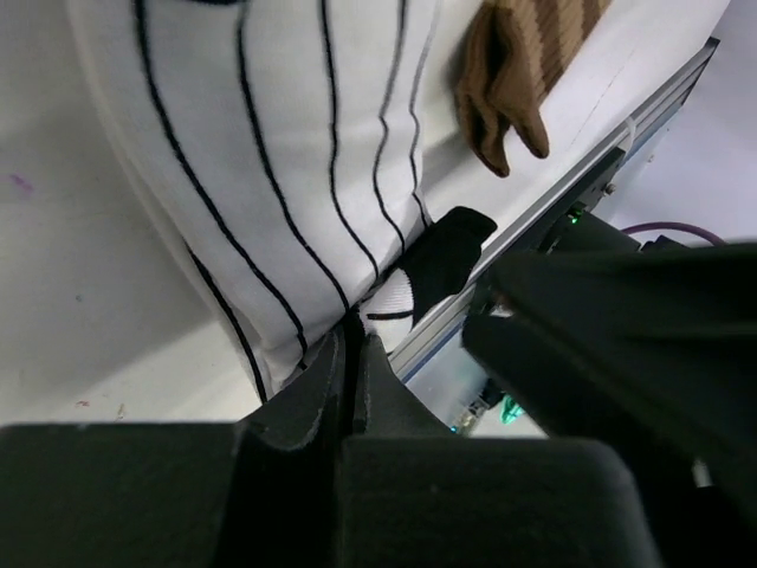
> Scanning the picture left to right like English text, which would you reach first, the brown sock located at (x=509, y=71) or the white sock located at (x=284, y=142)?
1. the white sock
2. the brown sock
1.
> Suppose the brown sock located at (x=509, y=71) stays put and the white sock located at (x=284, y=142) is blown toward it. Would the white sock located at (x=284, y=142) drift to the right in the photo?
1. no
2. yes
2.
